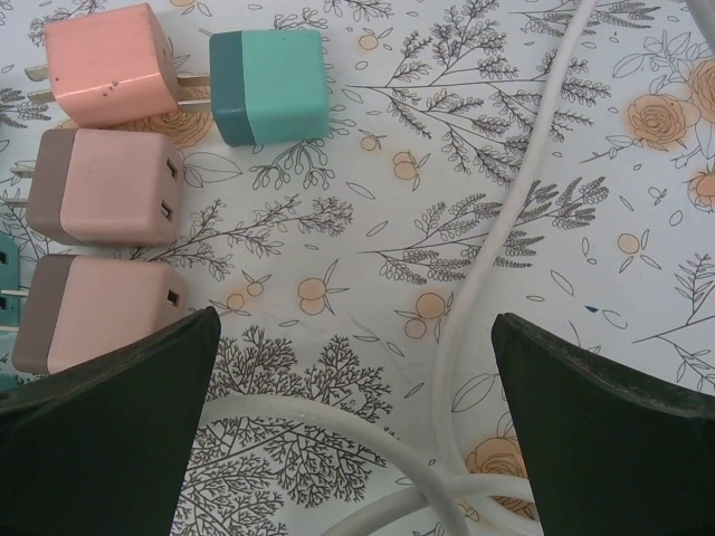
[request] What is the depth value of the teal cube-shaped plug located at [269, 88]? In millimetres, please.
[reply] ~169 millimeters
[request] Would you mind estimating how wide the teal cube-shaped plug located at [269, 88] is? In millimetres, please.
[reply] ~44 millimeters
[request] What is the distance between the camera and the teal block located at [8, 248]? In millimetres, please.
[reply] ~170 millimeters
